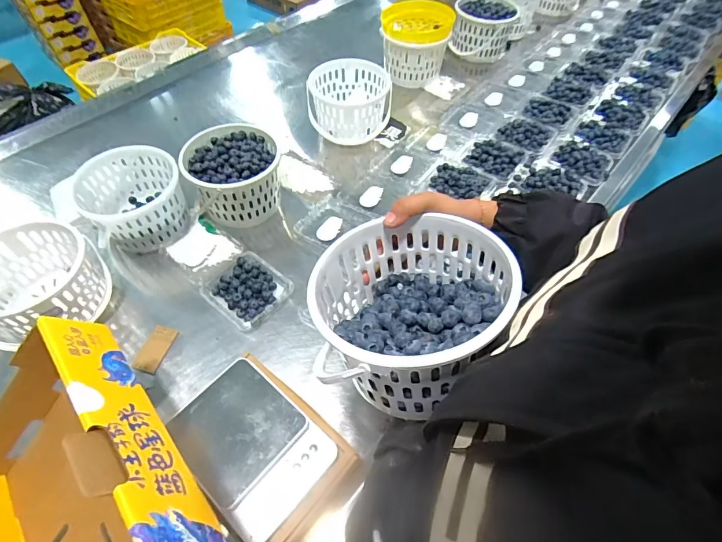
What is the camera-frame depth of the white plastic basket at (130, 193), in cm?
74.4
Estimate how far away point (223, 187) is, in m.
0.722
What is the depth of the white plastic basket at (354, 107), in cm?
93.4
